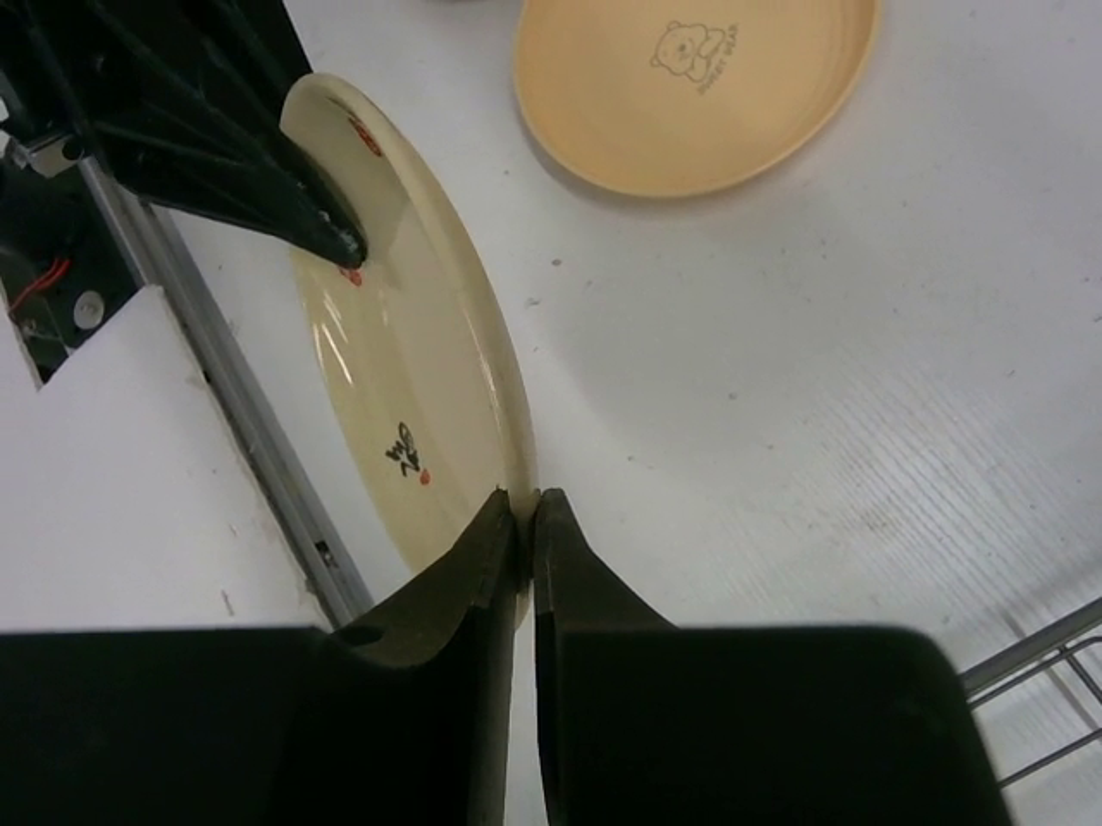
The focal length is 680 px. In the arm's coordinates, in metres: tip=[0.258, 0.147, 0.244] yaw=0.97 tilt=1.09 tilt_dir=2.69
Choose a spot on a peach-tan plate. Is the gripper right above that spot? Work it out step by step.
Peach-tan plate: pixel (689, 78)
Where the gripper would land: (663, 533)
Offset right in the image ≈ 0.027 m
Offset up in the image ≈ 0.255 m
Image right, in the arm's axes = (cos(yaw), sin(yaw)) = (cos(0.97), sin(0.97)) = (0.565, 0.825)
Image up, in the arm's axes = (-sin(yaw), cos(yaw)) = (-0.825, 0.565)
Move = offset right × image right + offset up × image up = 0.027 × (0.565, 0.825) + 0.255 × (-0.825, 0.565) = (-0.195, 0.166) m
Goal = tip + move = (0.258, 0.147) + (-0.195, 0.166) = (0.063, 0.313) m
Distance to move = √((-0.195)² + 0.166²) = 0.256 m
Lined up (within 0.02 m)? 0.256 ≥ 0.02, so no
